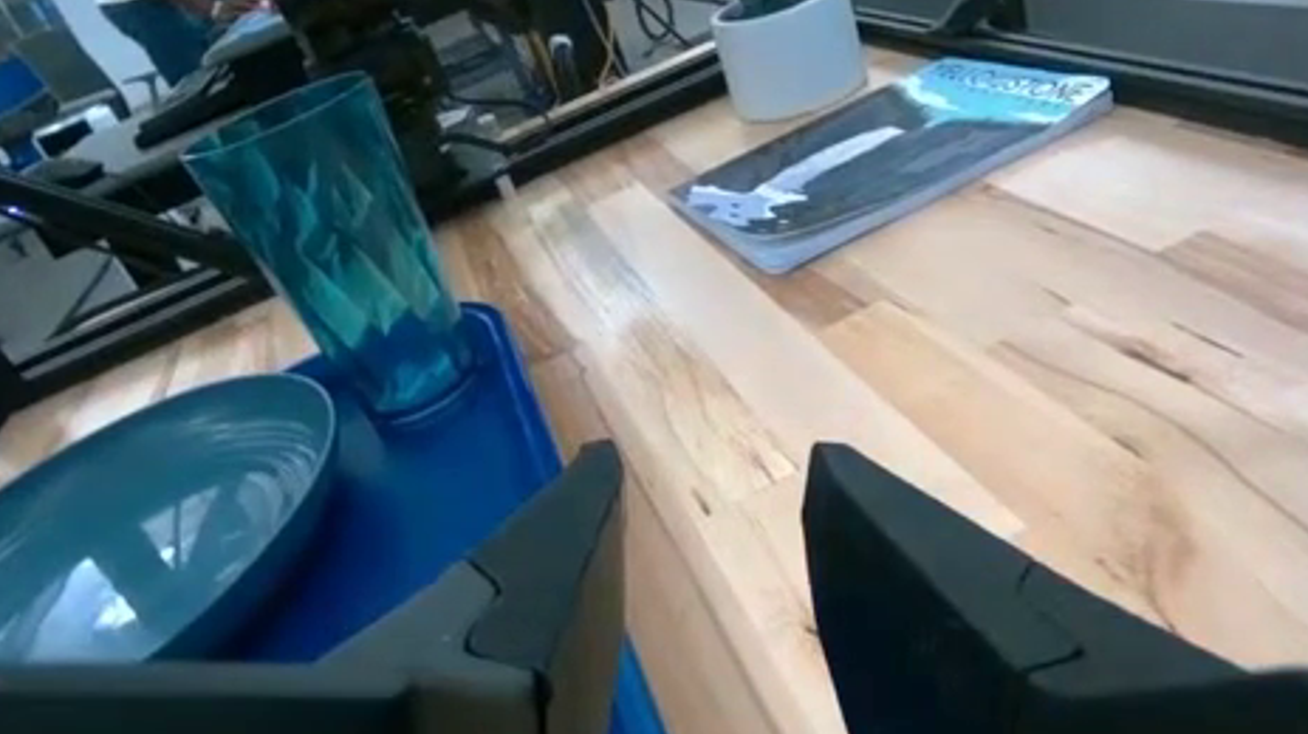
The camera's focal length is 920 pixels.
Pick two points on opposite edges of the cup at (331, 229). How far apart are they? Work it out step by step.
Physical size ≈ 15.9 cm
Edge pixels: (269, 105), (419, 405)
Size in pixels = sqrt((419 - 269)^2 + (405 - 105)^2) = 335 px
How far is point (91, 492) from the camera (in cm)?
47.7
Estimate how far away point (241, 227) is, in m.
0.39
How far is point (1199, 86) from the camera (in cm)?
44.5
